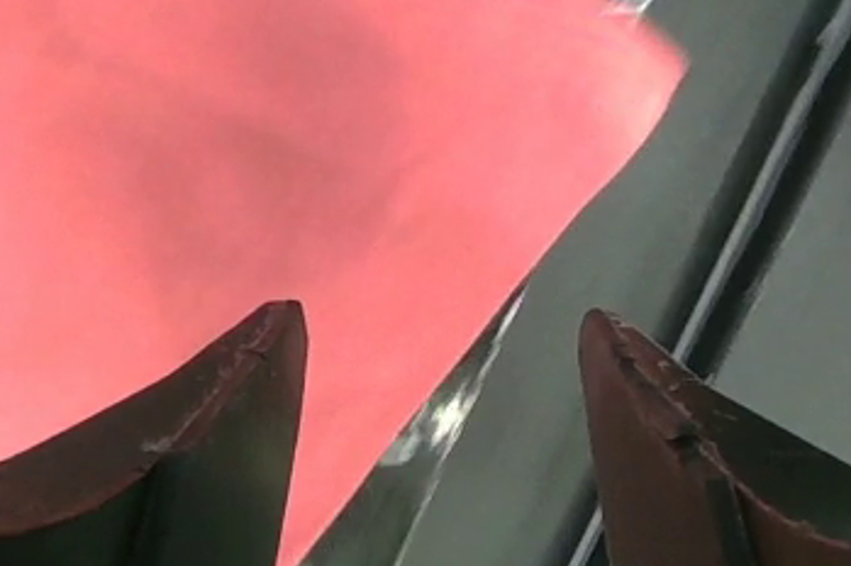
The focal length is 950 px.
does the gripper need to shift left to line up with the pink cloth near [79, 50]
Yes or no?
yes

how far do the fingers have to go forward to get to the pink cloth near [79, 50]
around 5.5 centimeters

